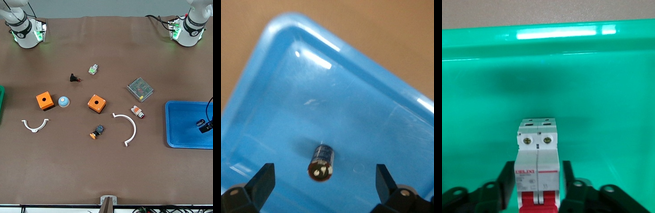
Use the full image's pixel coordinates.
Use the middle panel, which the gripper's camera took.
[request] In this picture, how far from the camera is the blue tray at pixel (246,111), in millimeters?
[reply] About 229 millimeters.
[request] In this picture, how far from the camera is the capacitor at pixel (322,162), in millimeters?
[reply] About 203 millimeters.
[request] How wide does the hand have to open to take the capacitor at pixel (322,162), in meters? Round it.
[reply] About 0.03 meters.
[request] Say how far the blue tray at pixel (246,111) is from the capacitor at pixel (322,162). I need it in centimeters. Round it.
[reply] About 12 centimeters.
